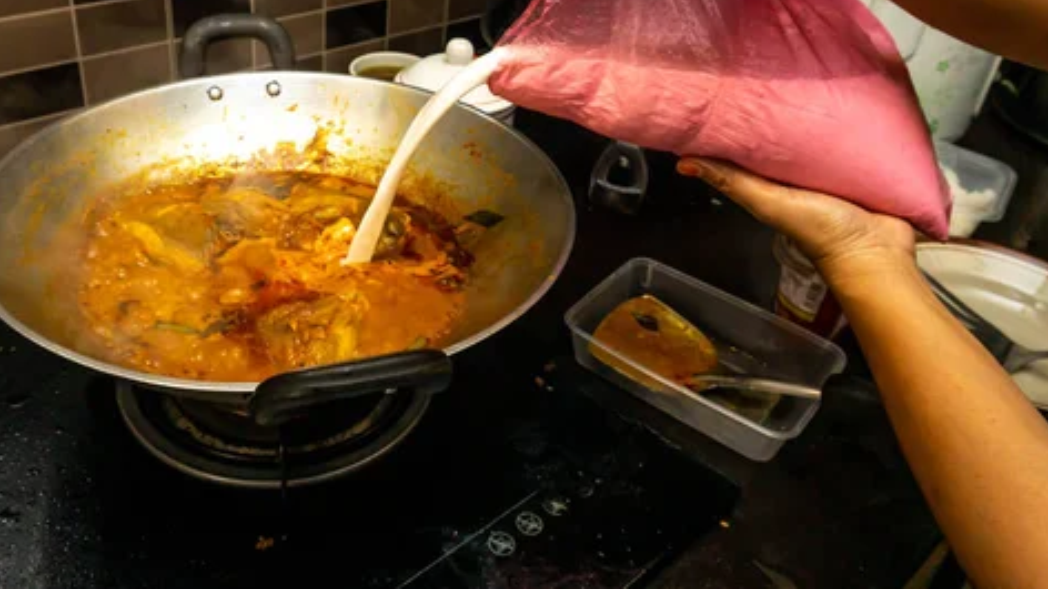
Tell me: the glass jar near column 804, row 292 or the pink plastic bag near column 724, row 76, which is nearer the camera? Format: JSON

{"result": "pink plastic bag"}

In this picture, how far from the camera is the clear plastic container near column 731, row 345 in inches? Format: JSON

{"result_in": 29.9}

